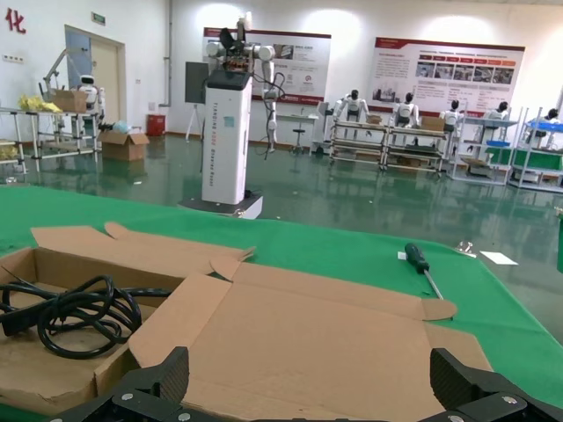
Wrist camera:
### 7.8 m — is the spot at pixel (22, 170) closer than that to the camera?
Yes.

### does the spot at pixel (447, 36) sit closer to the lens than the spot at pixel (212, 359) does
No.

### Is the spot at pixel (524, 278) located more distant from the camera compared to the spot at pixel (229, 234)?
Yes.

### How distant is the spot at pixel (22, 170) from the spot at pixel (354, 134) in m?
Around 4.80 m.

